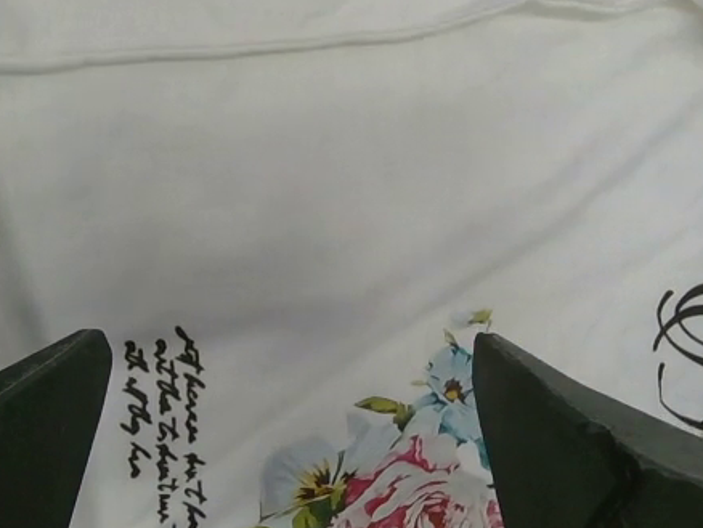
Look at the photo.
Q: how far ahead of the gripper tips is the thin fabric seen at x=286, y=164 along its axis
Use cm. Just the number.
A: 7.2
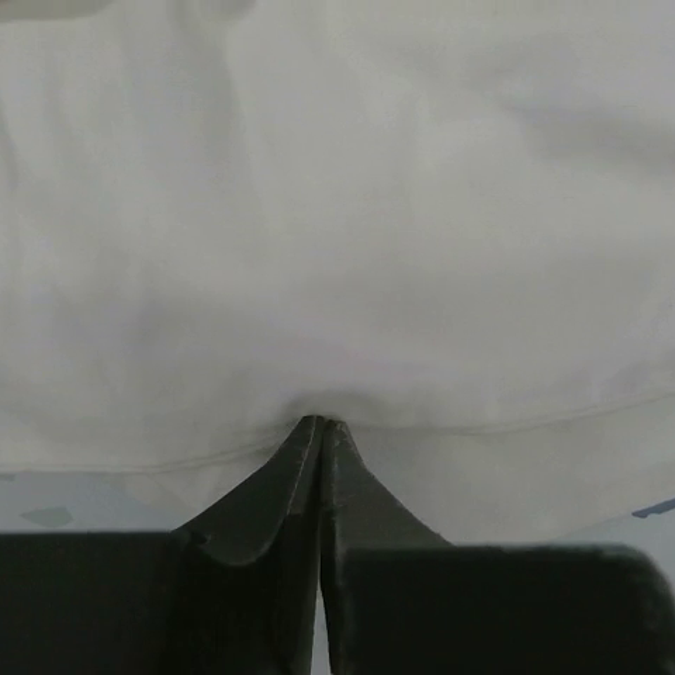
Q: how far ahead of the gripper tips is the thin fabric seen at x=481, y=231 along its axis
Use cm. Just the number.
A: 4.2
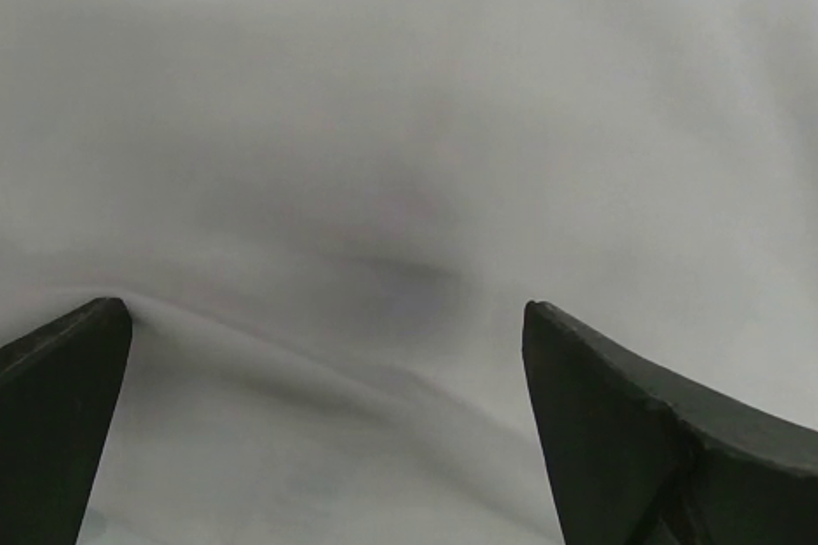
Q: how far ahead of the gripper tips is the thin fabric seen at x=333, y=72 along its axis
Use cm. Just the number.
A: 5.0
